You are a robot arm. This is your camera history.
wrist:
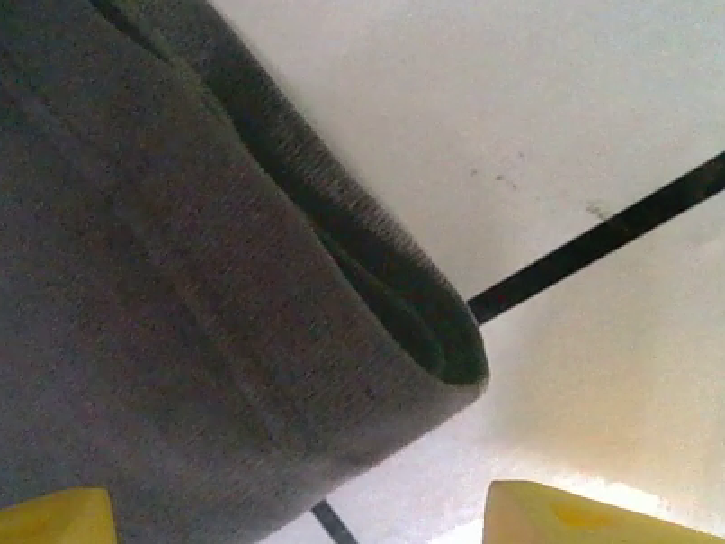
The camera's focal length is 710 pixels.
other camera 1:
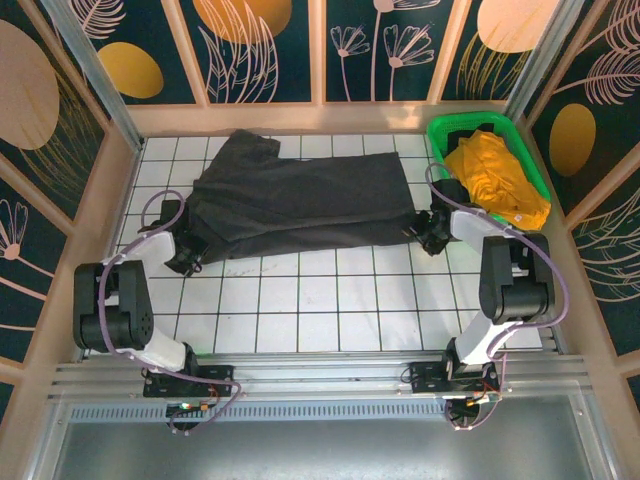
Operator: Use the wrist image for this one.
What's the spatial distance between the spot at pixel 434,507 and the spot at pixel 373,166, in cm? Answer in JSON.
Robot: {"answer_cm": 5.4}
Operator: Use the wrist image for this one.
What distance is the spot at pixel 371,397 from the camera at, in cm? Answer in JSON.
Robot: {"answer_cm": 10.5}
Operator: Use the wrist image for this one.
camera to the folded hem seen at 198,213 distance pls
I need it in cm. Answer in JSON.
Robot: {"answer_cm": 10.4}
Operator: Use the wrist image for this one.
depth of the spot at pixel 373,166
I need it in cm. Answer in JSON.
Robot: {"answer_cm": 9.8}
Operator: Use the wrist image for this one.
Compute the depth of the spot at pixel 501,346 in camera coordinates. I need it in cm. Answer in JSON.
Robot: {"answer_cm": 10.2}
